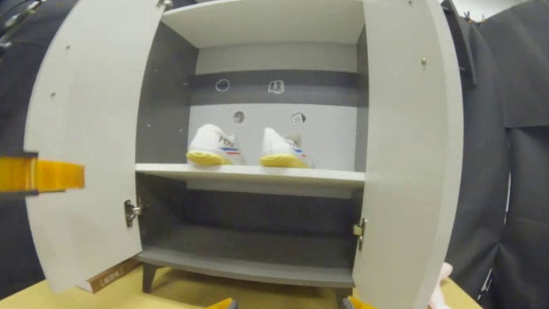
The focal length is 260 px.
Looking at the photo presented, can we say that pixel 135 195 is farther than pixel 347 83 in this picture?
No

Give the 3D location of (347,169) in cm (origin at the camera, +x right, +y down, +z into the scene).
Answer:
(20.0, 4.3, 68.2)

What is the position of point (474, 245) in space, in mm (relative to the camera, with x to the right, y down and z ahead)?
(861, 385, 773)

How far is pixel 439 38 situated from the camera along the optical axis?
156mm

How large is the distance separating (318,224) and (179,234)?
0.377 m

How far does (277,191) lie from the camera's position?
2.246 ft

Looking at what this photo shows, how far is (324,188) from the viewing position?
2.170 ft

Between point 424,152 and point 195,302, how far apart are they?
546mm

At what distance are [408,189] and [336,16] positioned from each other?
1.795 ft

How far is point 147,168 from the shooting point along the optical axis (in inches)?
19.05

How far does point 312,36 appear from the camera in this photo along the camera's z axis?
0.675 m

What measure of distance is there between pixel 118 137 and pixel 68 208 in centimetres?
18.8

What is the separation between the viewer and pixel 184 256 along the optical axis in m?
0.459

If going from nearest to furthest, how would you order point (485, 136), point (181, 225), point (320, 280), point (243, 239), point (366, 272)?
point (366, 272) < point (320, 280) < point (243, 239) < point (181, 225) < point (485, 136)

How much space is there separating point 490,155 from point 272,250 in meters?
0.979

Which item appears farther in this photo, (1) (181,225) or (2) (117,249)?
(1) (181,225)

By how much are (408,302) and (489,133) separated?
103.2 cm

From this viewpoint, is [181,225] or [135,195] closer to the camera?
[135,195]

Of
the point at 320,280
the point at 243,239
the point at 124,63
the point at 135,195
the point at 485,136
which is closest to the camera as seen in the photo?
the point at 320,280

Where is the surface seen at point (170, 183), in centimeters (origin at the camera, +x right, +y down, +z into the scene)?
(-28.0, 8.0, 64.4)

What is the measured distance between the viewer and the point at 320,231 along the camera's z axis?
0.660m

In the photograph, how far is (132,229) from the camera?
0.456m

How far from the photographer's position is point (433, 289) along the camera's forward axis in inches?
6.13
